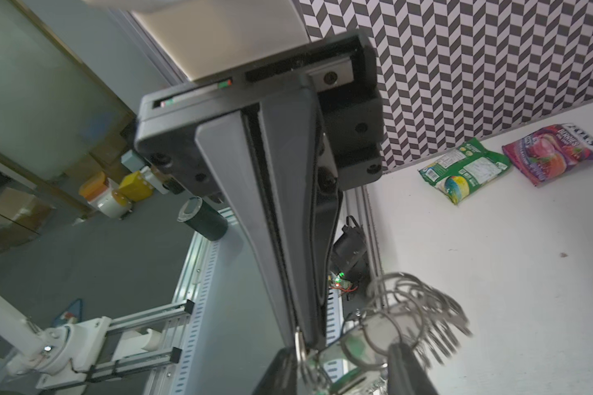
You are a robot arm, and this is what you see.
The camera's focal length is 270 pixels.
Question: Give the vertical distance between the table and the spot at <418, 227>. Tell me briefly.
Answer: It's 0.0 cm up.

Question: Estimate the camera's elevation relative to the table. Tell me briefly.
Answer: The camera is at 54.1 cm.

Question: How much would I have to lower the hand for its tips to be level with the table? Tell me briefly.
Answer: The drop is 44.3 cm.

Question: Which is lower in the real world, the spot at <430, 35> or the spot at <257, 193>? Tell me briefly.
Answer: It's the spot at <430, 35>.

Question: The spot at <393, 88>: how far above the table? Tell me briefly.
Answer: Its height is 20.5 cm.

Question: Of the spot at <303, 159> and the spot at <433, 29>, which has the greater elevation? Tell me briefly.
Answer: The spot at <303, 159> is higher.

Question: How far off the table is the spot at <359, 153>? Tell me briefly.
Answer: Its height is 44.5 cm.

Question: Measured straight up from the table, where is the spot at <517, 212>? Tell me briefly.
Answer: It's 0.0 cm up.

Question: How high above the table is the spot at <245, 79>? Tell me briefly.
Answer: Its height is 50.3 cm.

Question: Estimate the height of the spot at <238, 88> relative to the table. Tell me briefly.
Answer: Its height is 50.3 cm.

